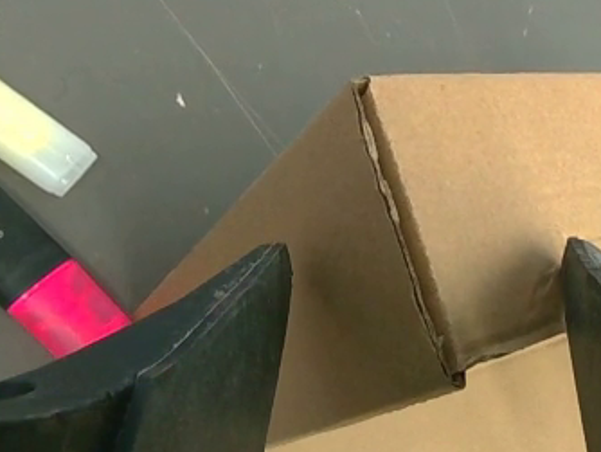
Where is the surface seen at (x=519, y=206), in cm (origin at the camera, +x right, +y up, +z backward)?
(4.6, 0.4, -14.4)

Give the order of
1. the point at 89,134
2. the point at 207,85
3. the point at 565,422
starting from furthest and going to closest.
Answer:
the point at 565,422, the point at 207,85, the point at 89,134

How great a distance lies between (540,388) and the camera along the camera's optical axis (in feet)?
1.186

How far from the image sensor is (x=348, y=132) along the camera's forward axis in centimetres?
13.9

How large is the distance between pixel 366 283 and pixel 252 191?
0.161 feet

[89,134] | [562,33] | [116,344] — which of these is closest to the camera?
[116,344]

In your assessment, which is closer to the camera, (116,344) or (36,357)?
(116,344)

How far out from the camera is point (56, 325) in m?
0.259

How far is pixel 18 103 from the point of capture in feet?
0.914

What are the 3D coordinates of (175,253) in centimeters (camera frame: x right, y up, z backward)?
(-5.0, -1.0, -30.0)

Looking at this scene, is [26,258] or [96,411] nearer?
[96,411]

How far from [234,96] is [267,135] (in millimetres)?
24

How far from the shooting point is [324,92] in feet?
1.173

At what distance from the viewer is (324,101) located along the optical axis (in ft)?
1.167

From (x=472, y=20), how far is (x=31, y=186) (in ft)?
0.902

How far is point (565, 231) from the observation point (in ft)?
0.485

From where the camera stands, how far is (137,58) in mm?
318

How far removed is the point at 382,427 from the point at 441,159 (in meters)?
0.204

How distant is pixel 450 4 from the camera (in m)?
0.420

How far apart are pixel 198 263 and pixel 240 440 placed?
0.337ft

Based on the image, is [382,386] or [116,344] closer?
[116,344]

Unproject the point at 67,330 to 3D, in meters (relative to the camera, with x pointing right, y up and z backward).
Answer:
(-0.078, -0.035, -0.260)

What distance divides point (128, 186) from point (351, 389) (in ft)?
0.575
